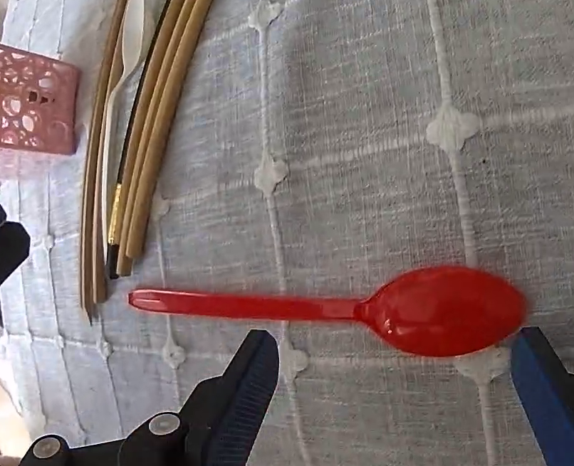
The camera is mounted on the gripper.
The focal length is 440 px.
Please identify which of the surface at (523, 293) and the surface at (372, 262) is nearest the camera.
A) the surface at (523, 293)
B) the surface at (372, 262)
A)

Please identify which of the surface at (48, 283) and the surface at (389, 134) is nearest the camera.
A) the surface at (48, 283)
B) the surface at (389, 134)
B)

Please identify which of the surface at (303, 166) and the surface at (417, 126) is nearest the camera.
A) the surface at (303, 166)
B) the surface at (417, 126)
B)

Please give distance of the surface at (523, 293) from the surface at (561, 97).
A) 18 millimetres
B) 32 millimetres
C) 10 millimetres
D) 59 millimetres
D)

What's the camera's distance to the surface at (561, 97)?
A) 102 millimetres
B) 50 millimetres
A)

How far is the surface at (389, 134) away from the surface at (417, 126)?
10 millimetres.

